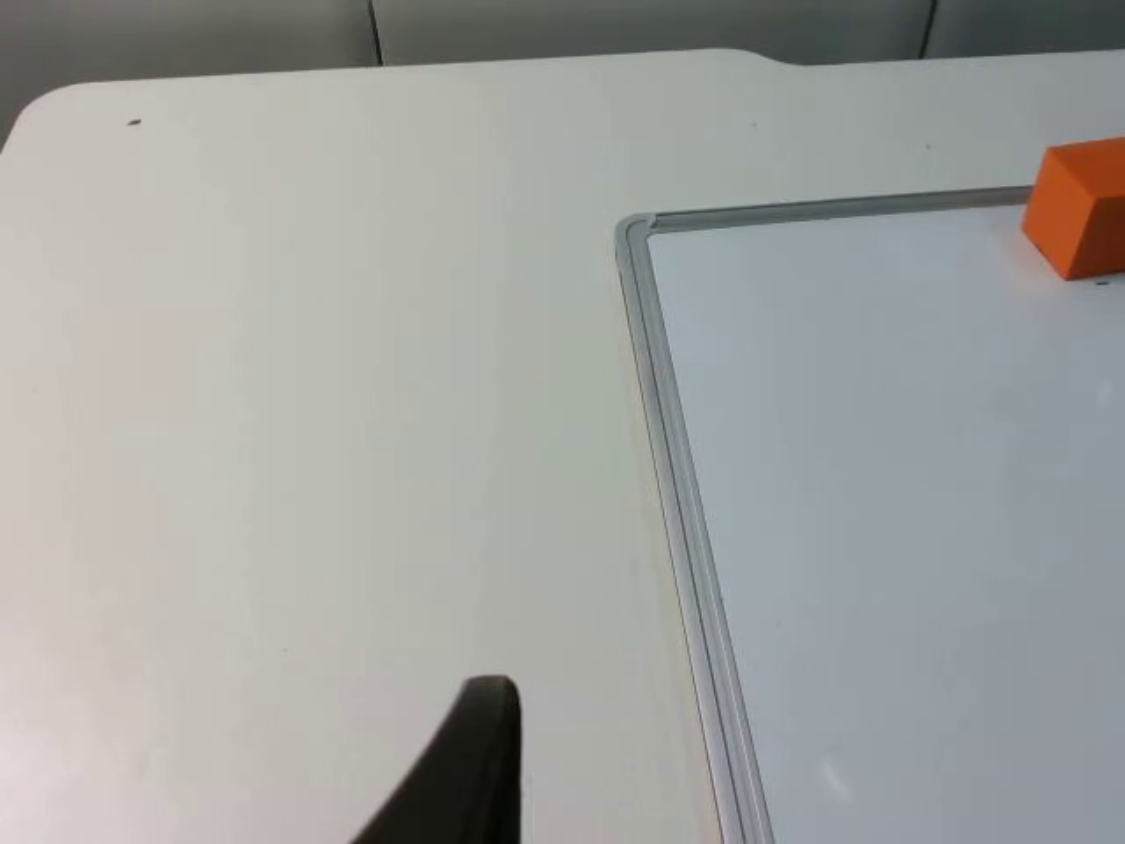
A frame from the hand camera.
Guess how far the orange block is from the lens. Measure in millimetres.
542 millimetres.
